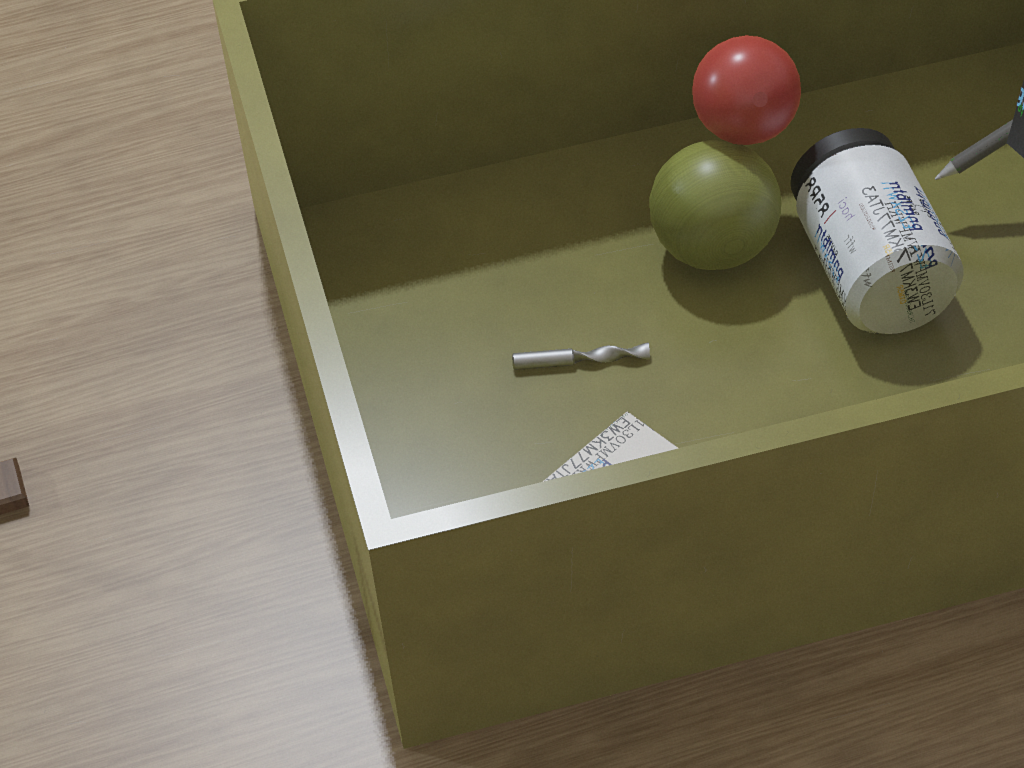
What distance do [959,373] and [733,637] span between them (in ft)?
0.761

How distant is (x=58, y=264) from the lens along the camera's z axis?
55.78 inches

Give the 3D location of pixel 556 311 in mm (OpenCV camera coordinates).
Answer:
(26, -42, 1365)

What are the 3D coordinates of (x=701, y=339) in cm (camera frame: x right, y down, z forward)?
(10.8, -2.5, 134.5)

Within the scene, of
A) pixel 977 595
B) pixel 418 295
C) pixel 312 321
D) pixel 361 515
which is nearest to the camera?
pixel 361 515

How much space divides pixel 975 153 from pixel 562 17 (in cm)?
25.2

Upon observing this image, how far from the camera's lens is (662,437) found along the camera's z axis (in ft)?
4.151

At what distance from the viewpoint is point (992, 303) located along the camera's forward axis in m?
1.350

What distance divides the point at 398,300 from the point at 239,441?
5.18 inches

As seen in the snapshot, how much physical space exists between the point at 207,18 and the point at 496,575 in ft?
1.957

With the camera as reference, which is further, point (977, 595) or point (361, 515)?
point (977, 595)

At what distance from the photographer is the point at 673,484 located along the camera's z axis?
3.542 feet

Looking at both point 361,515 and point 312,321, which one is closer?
point 361,515

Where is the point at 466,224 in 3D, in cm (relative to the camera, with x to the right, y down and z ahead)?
(-2.7, -9.6, 141.5)

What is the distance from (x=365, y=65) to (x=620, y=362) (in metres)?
0.226

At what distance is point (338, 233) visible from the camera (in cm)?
141.6

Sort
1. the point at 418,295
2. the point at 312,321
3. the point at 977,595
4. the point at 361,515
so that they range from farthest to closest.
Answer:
the point at 418,295, the point at 977,595, the point at 312,321, the point at 361,515

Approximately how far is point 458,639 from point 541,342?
27.1 centimetres

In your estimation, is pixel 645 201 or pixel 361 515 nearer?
pixel 361 515

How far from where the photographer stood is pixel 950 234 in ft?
4.550

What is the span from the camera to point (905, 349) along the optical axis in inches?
52.43

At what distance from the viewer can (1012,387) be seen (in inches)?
43.09

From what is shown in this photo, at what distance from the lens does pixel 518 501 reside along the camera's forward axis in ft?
3.505
